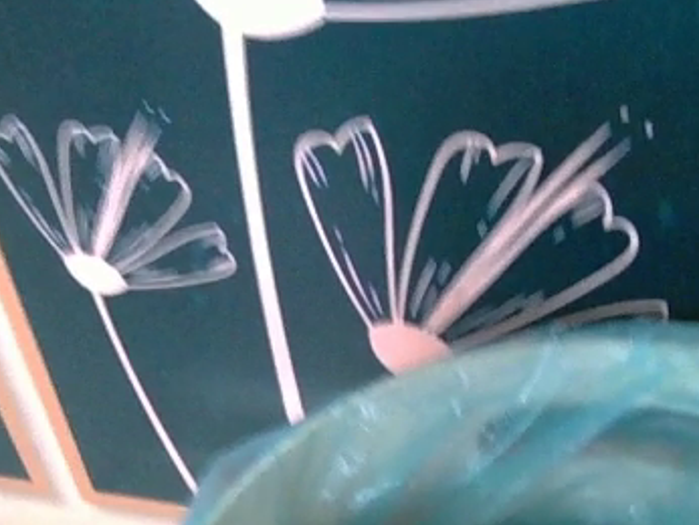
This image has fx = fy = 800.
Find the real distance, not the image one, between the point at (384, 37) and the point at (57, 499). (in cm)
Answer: Straight line: 35.8 cm.
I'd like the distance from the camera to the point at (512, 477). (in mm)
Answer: I'd estimate 270 mm.
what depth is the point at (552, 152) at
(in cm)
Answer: Its depth is about 28.3 cm.
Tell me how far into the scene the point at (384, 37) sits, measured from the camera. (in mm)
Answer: Around 271 mm.
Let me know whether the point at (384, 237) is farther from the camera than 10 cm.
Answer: Yes
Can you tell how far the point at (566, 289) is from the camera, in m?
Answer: 0.314 m or so.
